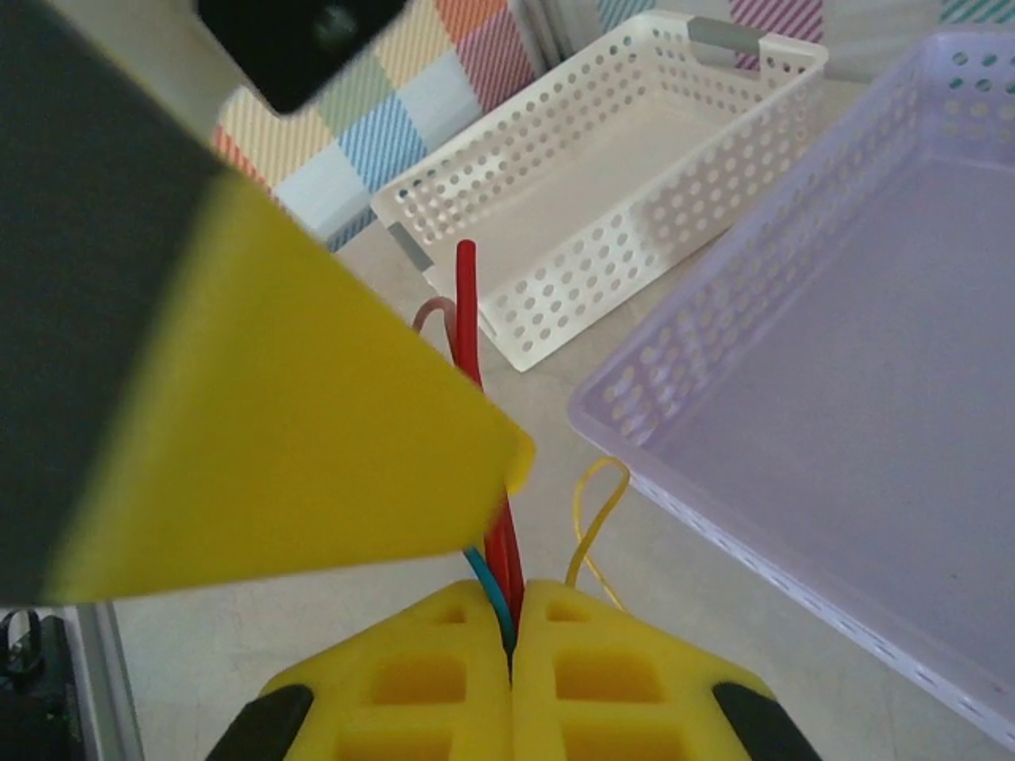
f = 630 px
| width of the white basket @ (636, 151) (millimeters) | 294 |
